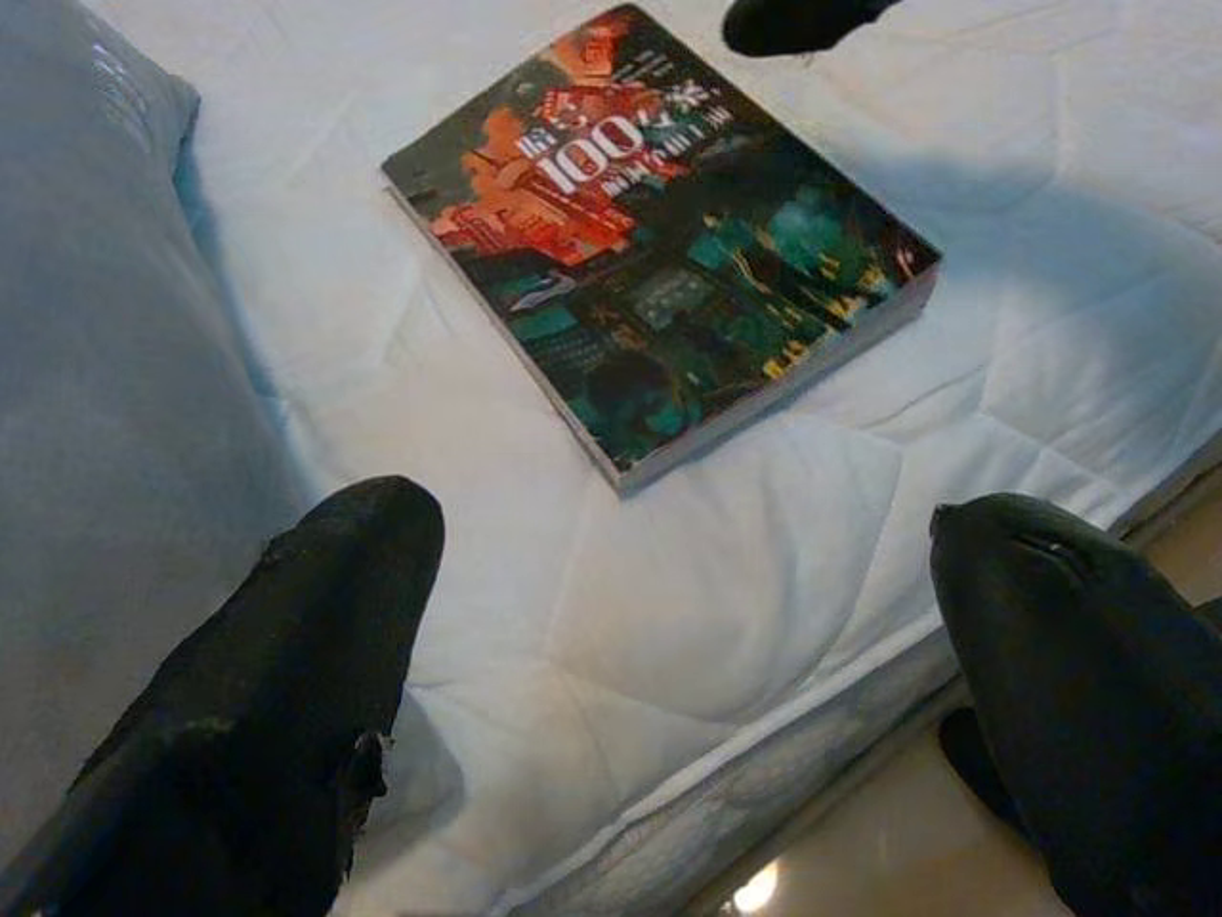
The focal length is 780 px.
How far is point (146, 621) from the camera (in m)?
0.164
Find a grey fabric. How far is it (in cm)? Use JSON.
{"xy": [146, 478], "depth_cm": 18.2}
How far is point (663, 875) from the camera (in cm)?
32.6
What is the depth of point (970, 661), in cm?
9.0
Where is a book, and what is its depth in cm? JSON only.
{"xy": [669, 256], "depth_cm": 30.2}
